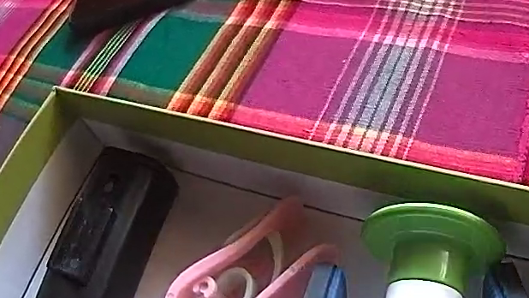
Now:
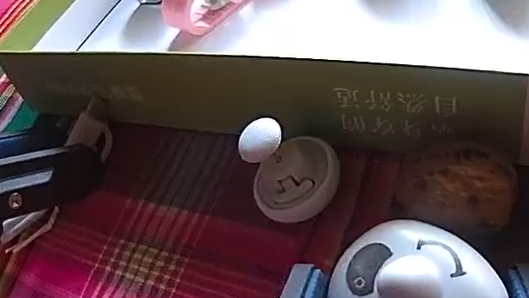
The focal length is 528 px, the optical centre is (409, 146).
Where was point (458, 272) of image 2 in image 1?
out of view
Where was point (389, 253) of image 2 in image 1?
out of view
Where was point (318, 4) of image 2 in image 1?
out of view
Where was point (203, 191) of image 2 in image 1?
out of view
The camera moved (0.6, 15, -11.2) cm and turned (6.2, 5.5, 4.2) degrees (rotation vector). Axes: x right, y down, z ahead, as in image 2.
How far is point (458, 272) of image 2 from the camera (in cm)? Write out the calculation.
Same point in image 1: out of view, so can't triangulate
Depth by eye: about 10.8 cm
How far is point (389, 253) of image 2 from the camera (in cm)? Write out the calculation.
Same point in image 1: out of view, so can't triangulate
Depth by eye: about 11.4 cm
